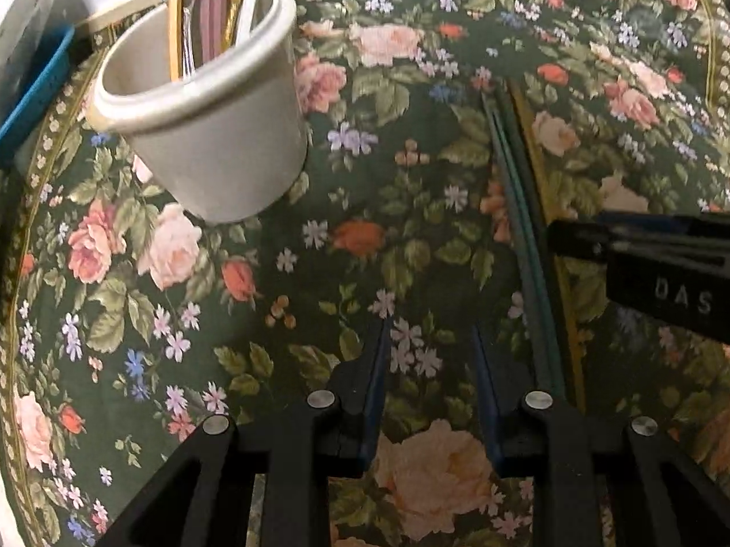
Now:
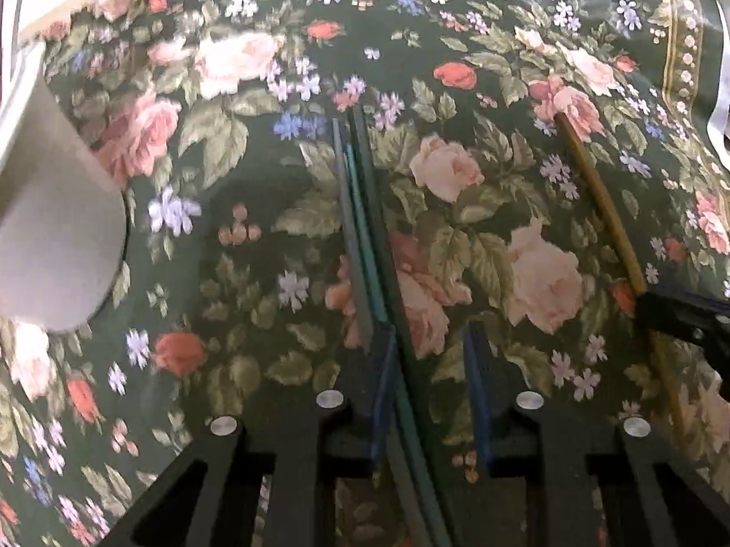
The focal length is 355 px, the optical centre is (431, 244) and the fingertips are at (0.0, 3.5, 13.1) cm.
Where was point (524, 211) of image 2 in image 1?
[609, 167]
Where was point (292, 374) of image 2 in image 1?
[455, 255]
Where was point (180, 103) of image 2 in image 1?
[344, 67]
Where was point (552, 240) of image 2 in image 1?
[629, 187]
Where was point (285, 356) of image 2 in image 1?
[450, 243]
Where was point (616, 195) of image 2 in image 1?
[671, 167]
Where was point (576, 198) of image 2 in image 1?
[643, 163]
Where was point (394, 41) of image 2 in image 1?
[505, 45]
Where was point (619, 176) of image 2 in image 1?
[672, 154]
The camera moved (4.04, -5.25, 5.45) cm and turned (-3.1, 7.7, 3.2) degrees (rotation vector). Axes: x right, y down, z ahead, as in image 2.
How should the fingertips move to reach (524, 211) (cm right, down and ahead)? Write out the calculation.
Same point in image 1: (609, 167)
Lens distortion: too large to triangulate
Depth by eye ≈ 16.7 cm
Right of the camera = (x − centre x) × depth / focal length = (524 − 431) × 16.7 / 355 = 4.4 cm
Down from the camera = (y − centre y) × depth / focal length = (211 − 244) × 16.7 / 355 = -1.6 cm
Offset = (right, down, depth) − fingertips = (4.4, -1.6, 16.7) − (0.0, 3.5, 13.1) = (4.4, -5.1, 3.6) cm
Between the fingers? no
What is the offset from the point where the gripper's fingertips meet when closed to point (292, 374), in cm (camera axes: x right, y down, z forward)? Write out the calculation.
Same point in image 1: (455, 255)
Lens distortion: too large to triangulate
Depth by eye ≈ 11.9 cm
Right of the camera ≈ -5.2 cm
Down from the camera ≈ 4.9 cm
Offset = (right, down, depth) − fingertips = (-5.2, 4.9, 11.9) − (0.0, 3.5, 13.1) = (-5.2, 1.4, -1.2) cm
Between the fingers? no
